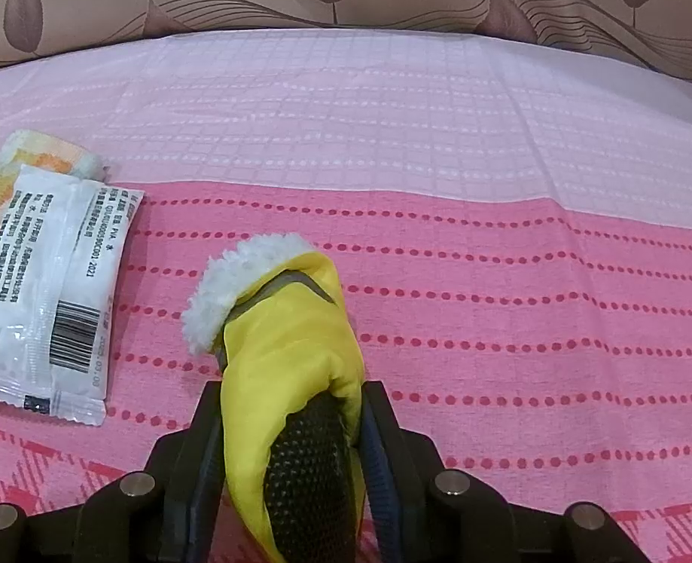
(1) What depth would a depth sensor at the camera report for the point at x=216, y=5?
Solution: It's 32.1 centimetres away.
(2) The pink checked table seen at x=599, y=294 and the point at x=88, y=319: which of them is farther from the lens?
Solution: The more distant is the pink checked table seen at x=599, y=294.
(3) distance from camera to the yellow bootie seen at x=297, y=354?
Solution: 10.1 centimetres or so.
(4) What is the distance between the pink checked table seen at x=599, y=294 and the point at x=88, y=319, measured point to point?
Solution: Around 18.6 centimetres.
